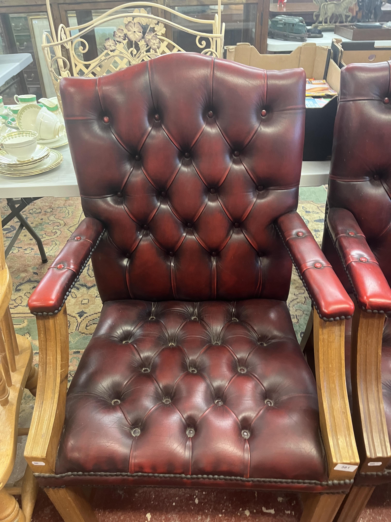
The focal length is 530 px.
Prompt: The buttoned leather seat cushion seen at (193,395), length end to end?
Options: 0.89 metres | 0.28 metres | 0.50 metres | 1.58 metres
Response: 0.50 metres

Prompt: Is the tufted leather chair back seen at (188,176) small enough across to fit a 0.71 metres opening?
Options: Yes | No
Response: Yes

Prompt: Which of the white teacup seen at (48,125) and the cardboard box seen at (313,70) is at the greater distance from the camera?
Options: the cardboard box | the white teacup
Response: the cardboard box

